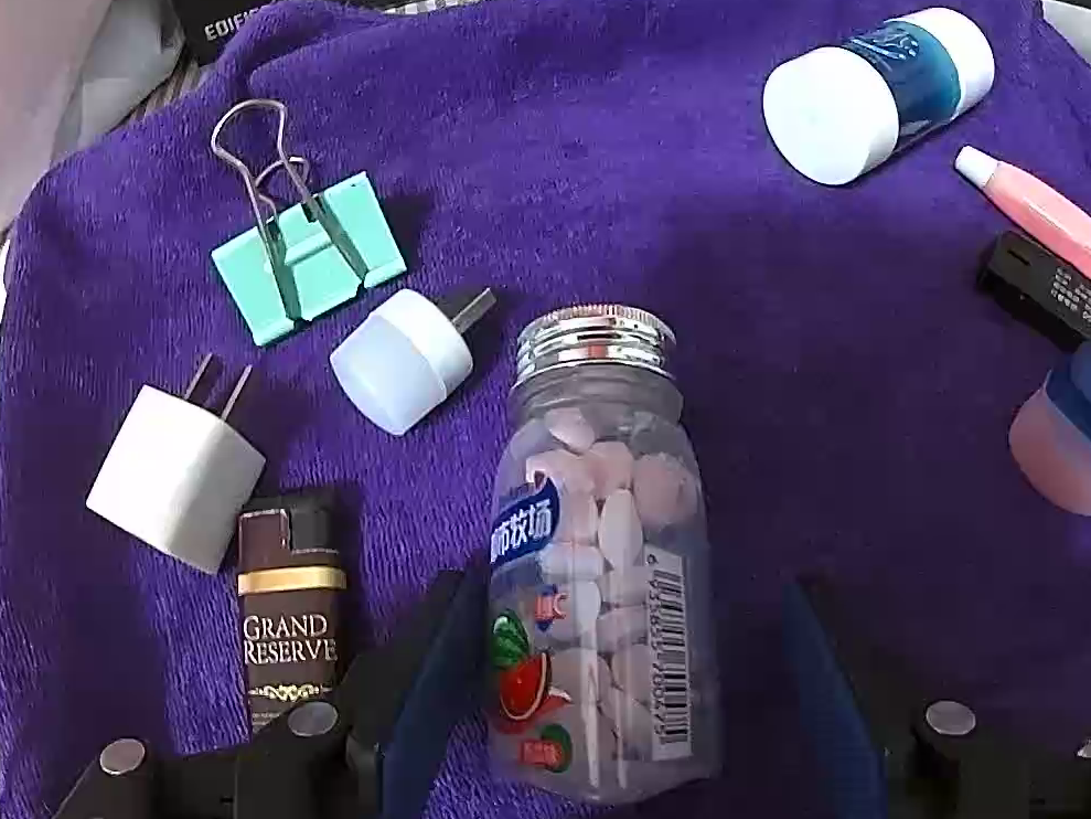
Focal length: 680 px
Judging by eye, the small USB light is 0.123 meters from the camera.
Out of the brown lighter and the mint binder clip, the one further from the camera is the mint binder clip.
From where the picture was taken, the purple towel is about 0.175 meters away.
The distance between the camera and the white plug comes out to 0.106 meters.
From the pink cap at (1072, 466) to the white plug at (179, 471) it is 0.179 meters.
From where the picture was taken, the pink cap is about 0.122 meters away.
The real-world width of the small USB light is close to 0.023 meters.
